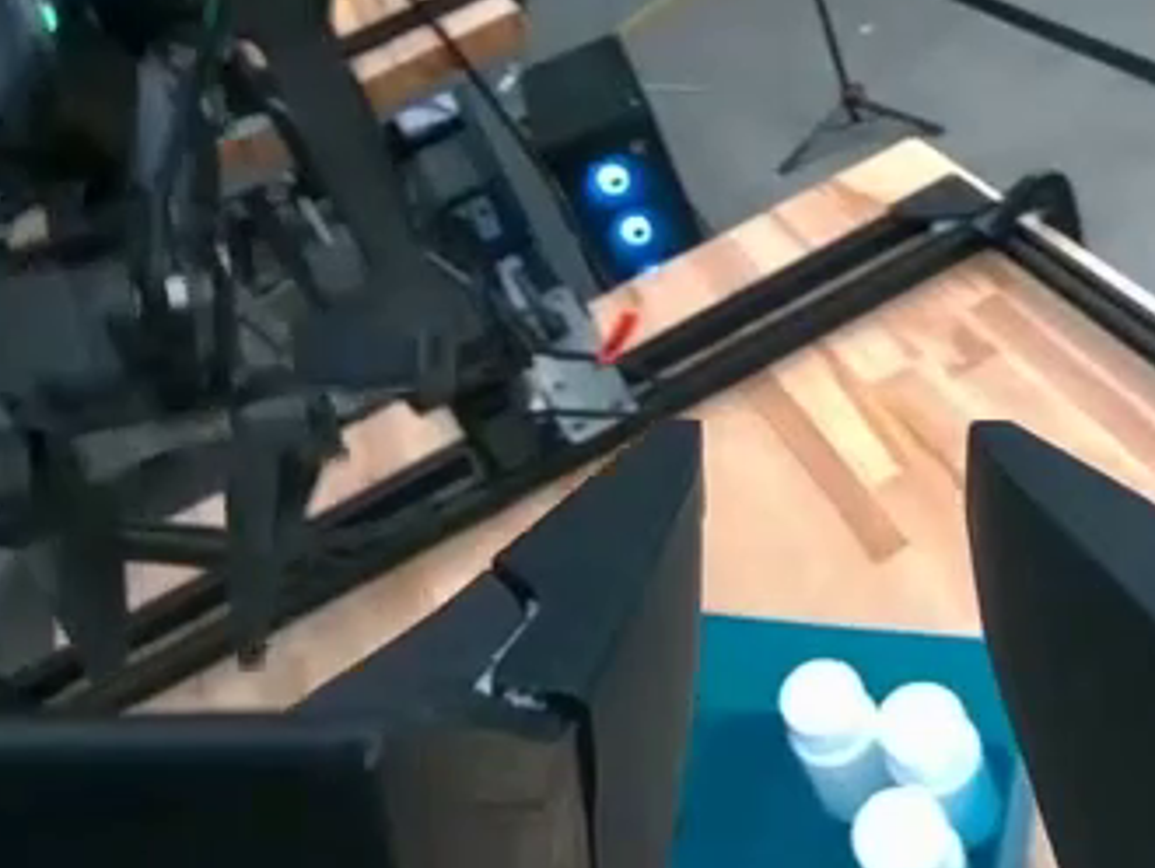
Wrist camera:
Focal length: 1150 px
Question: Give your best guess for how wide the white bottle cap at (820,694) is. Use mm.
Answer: 39

